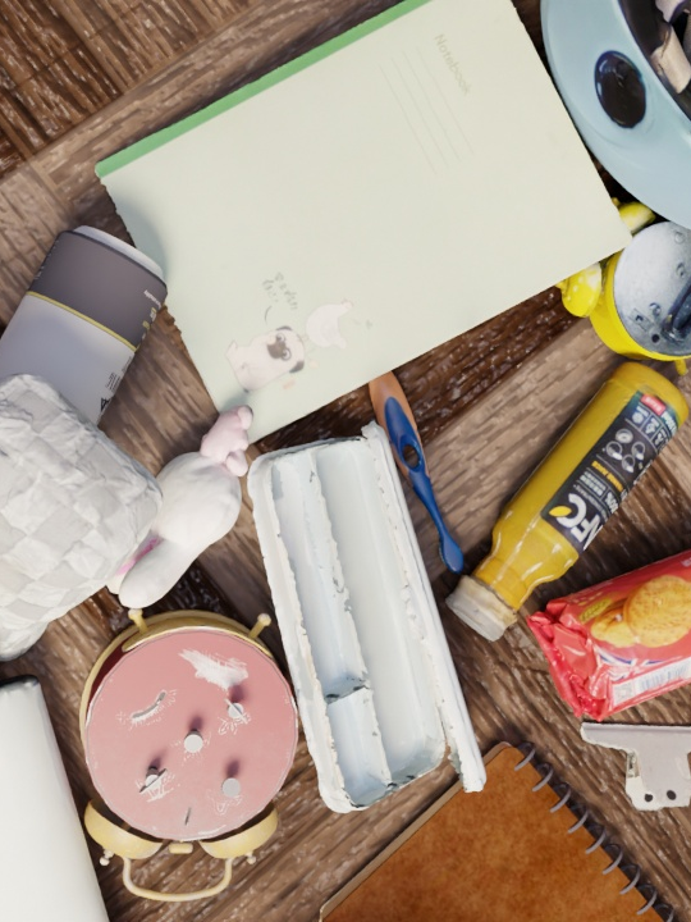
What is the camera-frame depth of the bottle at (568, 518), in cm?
70.8
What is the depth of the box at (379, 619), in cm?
64.7
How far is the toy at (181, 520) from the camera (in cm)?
64.2
